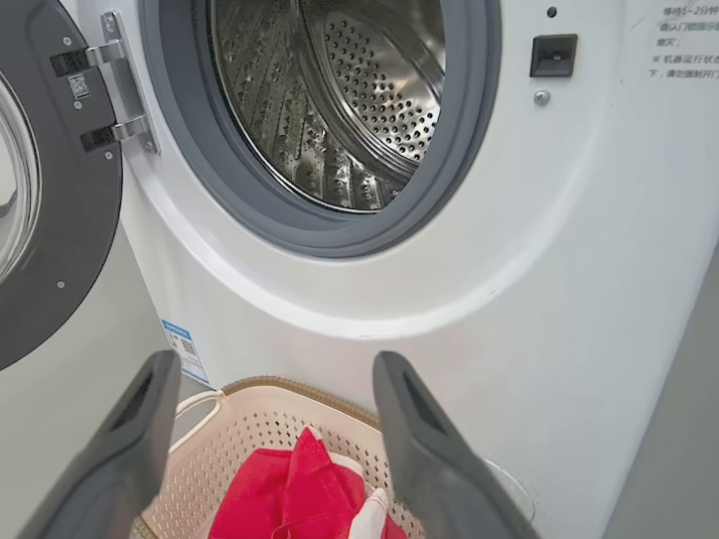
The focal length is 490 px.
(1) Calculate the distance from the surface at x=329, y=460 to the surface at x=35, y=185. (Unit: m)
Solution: 0.416m.
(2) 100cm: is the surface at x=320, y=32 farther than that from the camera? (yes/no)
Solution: No.
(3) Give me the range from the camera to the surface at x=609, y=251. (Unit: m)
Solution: 0.328m.
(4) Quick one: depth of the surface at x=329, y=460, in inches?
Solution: 20.4in.
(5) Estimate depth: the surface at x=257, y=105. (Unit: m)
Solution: 0.580m.
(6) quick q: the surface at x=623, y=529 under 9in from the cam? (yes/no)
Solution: No.
